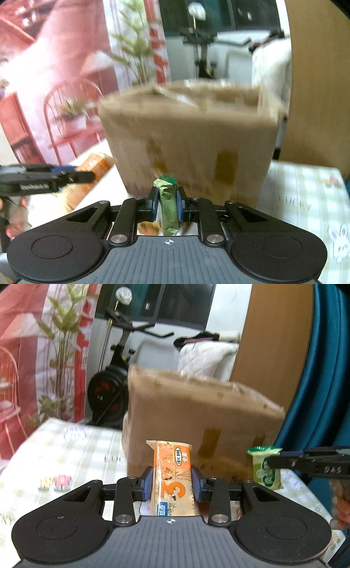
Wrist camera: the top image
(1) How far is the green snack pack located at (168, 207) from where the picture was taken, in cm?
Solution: About 11.7 centimetres from the camera.
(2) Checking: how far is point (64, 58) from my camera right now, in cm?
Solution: About 71.6 centimetres from the camera.
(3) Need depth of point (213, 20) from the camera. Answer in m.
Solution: About 1.287 metres.
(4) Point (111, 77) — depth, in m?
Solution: Looks like 0.941 metres.
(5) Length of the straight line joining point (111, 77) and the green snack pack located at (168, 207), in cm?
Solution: Close to 105.0 centimetres.
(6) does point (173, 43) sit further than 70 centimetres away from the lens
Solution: yes
